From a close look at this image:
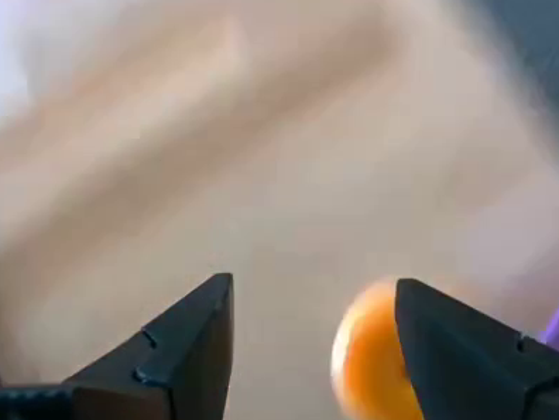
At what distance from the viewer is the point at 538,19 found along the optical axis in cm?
19.2

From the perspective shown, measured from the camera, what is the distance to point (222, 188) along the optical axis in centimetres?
18.9

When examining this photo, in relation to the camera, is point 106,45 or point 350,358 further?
point 106,45

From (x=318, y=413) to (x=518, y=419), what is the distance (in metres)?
0.120

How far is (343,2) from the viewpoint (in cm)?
20.0

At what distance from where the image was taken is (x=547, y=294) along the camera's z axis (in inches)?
6.81

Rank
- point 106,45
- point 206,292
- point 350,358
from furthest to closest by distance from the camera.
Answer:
point 106,45 → point 350,358 → point 206,292

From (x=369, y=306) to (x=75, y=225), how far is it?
0.410 ft

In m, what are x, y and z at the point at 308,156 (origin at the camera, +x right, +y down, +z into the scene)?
(0.012, -0.022, 0.189)

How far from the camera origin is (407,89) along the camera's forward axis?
191 mm

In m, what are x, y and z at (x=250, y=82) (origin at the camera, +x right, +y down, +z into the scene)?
(-0.012, -0.054, 0.197)

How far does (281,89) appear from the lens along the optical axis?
19.5cm

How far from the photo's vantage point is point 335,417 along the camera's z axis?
0.171 meters

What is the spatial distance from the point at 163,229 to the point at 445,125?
0.405ft

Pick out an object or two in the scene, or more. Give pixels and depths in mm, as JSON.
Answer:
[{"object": "orange donut", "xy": [359, 361], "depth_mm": 171}]

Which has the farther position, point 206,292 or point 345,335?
point 345,335

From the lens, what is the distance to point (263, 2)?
203 mm

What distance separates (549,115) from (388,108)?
0.212 ft
